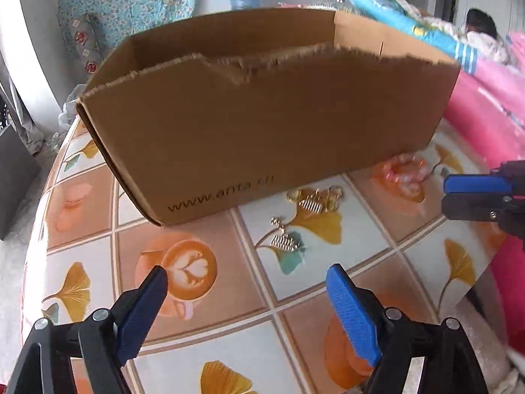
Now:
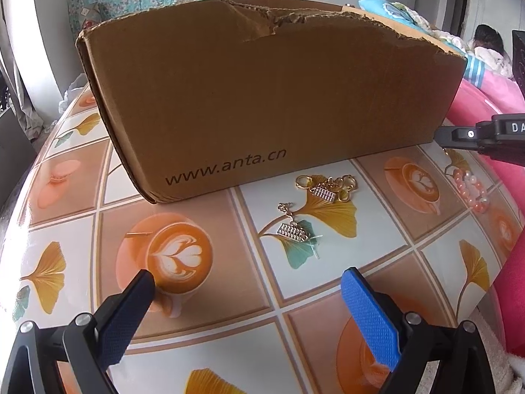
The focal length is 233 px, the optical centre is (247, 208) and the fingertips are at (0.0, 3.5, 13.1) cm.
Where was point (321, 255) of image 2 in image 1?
[309, 261]
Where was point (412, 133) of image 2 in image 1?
[404, 142]
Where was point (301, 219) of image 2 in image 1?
[291, 230]
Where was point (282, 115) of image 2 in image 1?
[267, 148]
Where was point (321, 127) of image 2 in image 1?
[306, 150]
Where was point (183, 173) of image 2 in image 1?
[183, 202]
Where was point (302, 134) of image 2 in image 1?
[288, 158]
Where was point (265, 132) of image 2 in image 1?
[253, 163]
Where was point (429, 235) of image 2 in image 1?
[412, 236]
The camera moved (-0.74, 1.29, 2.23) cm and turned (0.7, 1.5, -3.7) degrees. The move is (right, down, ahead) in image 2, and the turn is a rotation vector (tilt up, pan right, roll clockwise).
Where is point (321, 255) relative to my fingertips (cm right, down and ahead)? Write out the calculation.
Same point in image 1: (309, 261)
Lens distortion: small
Without the rotation = (309, 261) rotated by (-0.7, -1.5, 3.7) degrees = (299, 267)
Disparity in x = 299 − 321 = -22 px
Pixels from centre = 299 − 247 = 52 px
Depth = (focal length × move right − pixels from centre × move ahead) / disparity = (233 × (-0.74) − 52 × 2.23) / (-22) = (-172.42 − 115.96) / (-22) = -288.38 / (-22) = 13.1 cm
Right of the camera ≈ 4.4 cm
Down from the camera ≈ 2.8 cm
From the fingertips = (right, down, depth) − fingertips = (4.4, 2.8, 13.1) − (0.0, 3.5, 13.1) = (4.4, -0.7, 0.0) cm
Is that point where the fingertips would close? maybe
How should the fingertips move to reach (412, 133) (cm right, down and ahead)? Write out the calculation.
Same point in image 1: (404, 142)
Lens distortion: too large to triangulate
Depth ≈ 17.3 cm
Right of the camera ≈ 15.8 cm
Down from the camera ≈ -7.2 cm
From the fingertips = (right, down, depth) − fingertips = (15.8, -7.2, 17.3) − (0.0, 3.5, 13.1) = (15.8, -10.7, 4.2) cm
Is that point where the fingertips would close? no
